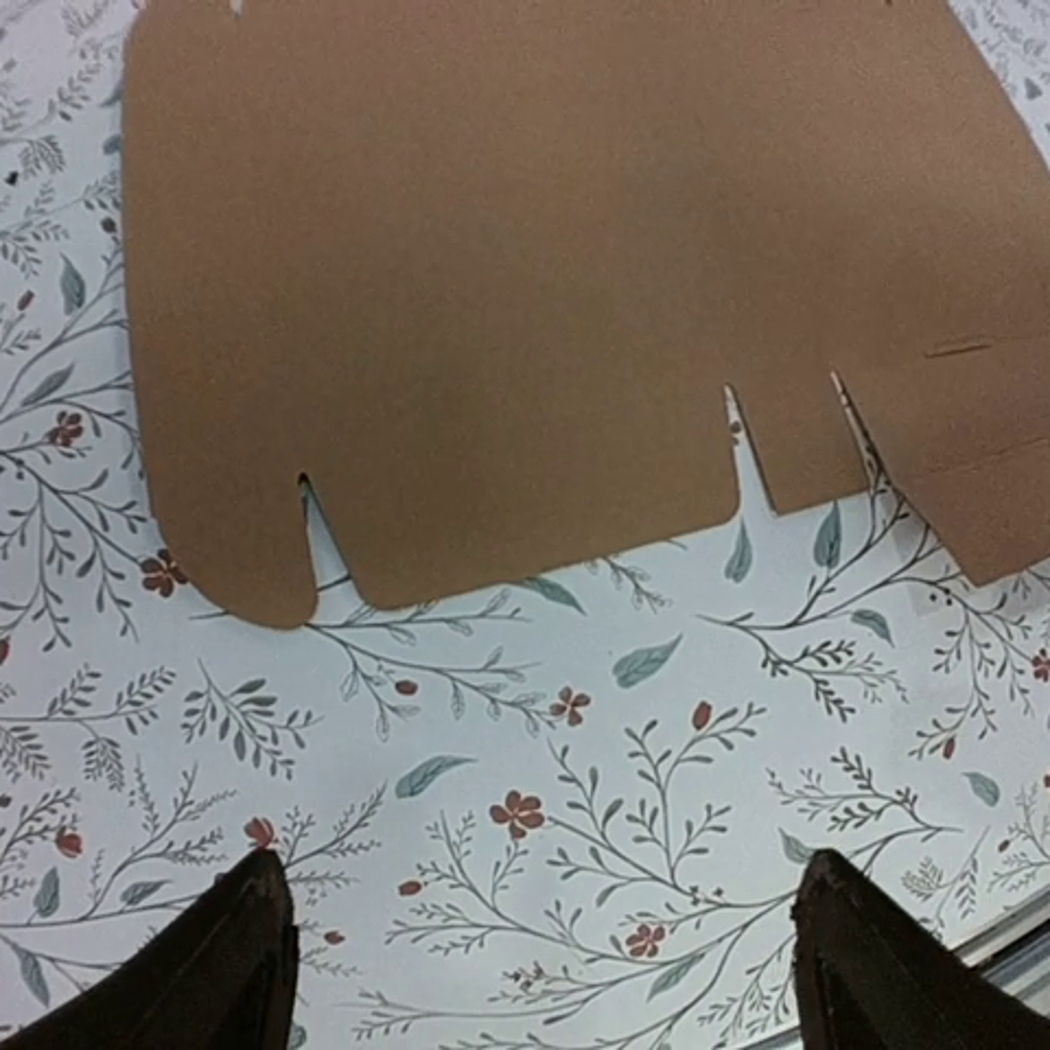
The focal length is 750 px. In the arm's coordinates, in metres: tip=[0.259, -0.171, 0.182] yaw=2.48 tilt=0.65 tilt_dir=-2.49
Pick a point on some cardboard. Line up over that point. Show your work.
Cardboard: at (464, 252)
Where the gripper would land: (452, 747)
Offset right in the picture ≈ -0.001 m
Offset up in the picture ≈ 0.203 m
Picture right, in the arm's axes = (cos(yaw), sin(yaw)) = (cos(2.48), sin(2.48)) = (-0.789, 0.614)
Picture up, in the arm's axes = (-sin(yaw), cos(yaw)) = (-0.614, -0.789)
Move = offset right · picture right + offset up · picture up = -0.001 · (-0.789, 0.614) + 0.203 · (-0.614, -0.789) = (-0.124, -0.161) m
Target = tip + move = (0.259, -0.171) + (-0.124, -0.161) = (0.135, -0.332) m
Distance to move = √((-0.124)² + (-0.161)²) = 0.203 m
Lined up already (within 0.02 m)? 0.203 ≥ 0.02, so no
